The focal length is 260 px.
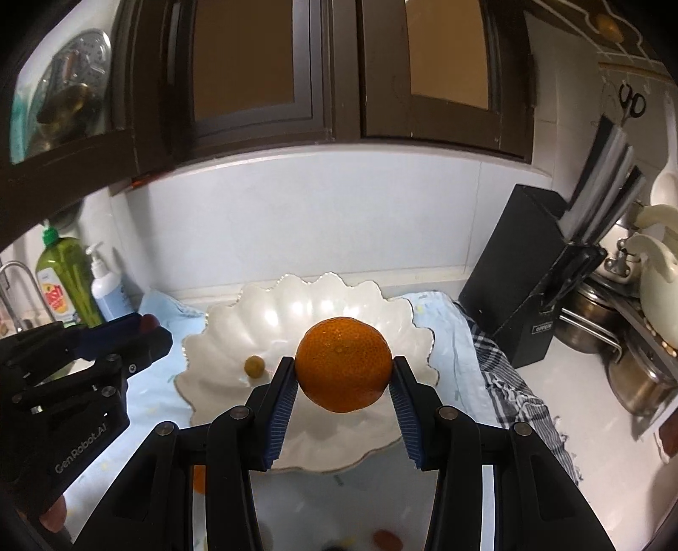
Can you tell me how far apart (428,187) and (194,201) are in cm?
33.8

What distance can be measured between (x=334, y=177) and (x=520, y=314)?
0.976 ft

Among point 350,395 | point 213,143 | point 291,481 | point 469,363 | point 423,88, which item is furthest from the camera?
point 213,143

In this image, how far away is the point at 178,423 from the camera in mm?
229

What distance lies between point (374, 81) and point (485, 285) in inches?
13.87

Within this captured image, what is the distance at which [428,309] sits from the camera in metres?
0.364

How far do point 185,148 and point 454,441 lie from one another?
0.558 meters

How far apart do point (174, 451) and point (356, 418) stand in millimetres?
224

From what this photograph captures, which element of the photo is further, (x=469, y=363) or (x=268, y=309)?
(x=268, y=309)

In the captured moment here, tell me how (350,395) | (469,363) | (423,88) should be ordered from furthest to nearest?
(423,88)
(469,363)
(350,395)

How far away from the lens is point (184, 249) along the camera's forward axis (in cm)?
35.7

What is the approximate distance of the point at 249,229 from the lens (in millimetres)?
357

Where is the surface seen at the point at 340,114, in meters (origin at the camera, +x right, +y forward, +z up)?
(0.001, 0.349, 0.247)

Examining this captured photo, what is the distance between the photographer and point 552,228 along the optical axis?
0.199 metres

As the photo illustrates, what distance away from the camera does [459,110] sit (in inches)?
13.80

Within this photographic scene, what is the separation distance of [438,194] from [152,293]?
0.490m

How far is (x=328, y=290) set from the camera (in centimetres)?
37.8

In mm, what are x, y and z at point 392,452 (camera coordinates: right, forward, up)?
(53, 212, -173)

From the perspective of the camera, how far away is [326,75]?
0.362m

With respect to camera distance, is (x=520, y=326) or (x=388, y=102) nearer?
(x=520, y=326)

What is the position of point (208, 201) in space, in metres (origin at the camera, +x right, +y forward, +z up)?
(-0.183, 0.328, 0.106)

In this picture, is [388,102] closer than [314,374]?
No

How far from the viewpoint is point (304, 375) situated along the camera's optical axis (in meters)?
0.105
